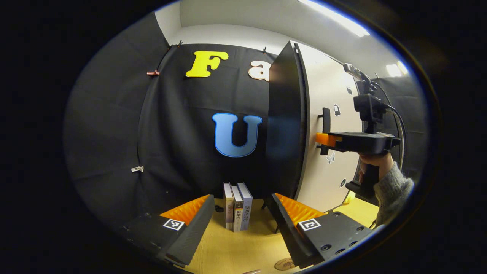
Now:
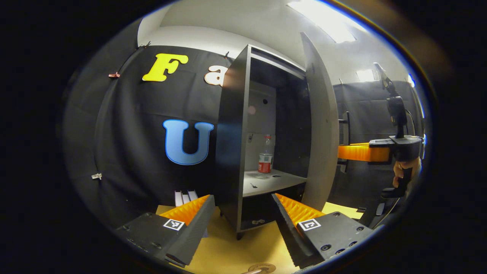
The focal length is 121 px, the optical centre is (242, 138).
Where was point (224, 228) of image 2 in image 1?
[265, 220]
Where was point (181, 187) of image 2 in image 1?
[230, 178]
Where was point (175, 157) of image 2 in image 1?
[225, 150]
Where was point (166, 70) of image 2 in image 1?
[209, 66]
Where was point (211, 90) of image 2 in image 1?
[257, 85]
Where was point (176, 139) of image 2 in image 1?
[226, 131]
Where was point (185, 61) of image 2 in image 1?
[226, 57]
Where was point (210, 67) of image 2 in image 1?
[251, 63]
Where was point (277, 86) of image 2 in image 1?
hidden
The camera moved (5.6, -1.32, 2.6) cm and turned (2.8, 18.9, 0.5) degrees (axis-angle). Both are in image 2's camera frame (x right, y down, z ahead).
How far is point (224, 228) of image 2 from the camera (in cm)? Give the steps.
In image 1: (265, 220)
Lens distortion: too large to triangulate
Depth by eye ≈ 48.0 cm
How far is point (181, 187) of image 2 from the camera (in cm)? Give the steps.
In image 1: (230, 178)
Lens distortion: too large to triangulate
Depth by eye ≈ 64.5 cm
